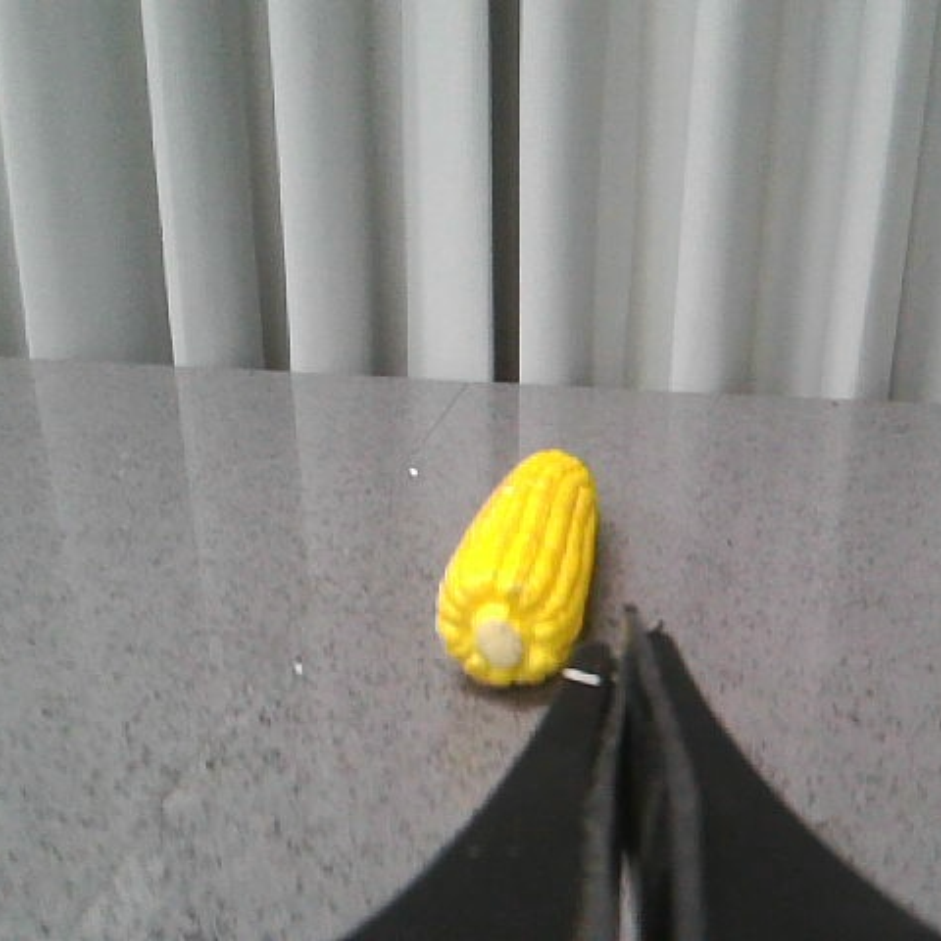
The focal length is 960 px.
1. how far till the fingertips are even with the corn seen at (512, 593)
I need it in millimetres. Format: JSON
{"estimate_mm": 177}
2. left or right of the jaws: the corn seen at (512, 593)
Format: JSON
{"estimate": "left"}
